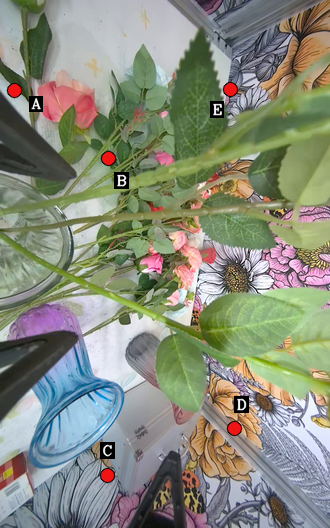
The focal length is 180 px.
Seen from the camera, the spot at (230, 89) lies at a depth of 0.498 meters.
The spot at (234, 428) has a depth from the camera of 0.688 meters.
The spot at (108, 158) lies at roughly 0.344 meters from the camera.
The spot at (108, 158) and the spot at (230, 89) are 0.404 meters apart.
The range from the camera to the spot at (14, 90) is 0.247 meters.
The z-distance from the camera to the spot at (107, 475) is 0.571 meters.
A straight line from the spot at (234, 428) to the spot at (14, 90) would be 1.051 meters long.
